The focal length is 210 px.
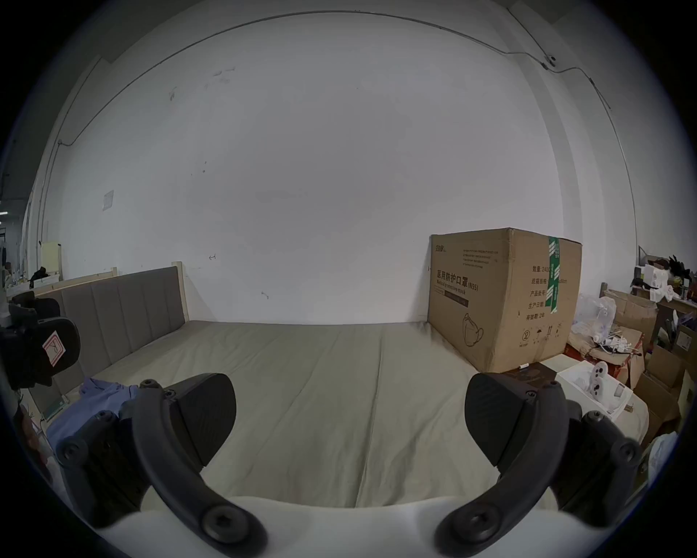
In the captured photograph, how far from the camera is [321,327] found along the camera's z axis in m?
1.06

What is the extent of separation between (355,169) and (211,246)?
92.9 centimetres

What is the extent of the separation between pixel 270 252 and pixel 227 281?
12.66 inches

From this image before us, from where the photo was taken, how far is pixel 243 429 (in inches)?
14.34

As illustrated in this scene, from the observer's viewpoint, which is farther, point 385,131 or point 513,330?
point 385,131

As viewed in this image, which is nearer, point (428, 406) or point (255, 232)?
point (428, 406)

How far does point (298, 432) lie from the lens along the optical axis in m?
0.38

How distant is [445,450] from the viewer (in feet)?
1.01

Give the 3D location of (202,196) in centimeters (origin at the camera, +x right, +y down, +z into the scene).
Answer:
(-88.4, -50.2, 98.1)

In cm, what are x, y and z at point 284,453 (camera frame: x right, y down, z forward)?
(-13.3, 36.4, 31.8)

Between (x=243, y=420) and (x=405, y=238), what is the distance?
3.466 ft

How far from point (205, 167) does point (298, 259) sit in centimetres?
86.2

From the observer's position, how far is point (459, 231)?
1.07 meters

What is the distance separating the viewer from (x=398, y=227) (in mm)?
1065

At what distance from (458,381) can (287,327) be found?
85.5 cm

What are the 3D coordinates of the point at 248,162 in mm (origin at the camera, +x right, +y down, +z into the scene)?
(-568, -664, 969)

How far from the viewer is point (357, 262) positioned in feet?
3.56

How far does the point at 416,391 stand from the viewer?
53.1 cm

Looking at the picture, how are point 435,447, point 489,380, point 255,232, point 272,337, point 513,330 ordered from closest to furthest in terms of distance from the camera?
1. point 489,380
2. point 435,447
3. point 513,330
4. point 272,337
5. point 255,232

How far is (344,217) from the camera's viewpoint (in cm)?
104.5

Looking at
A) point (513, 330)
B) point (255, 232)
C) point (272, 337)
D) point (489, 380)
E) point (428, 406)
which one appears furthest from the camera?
point (255, 232)

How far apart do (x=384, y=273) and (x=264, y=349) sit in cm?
71.4
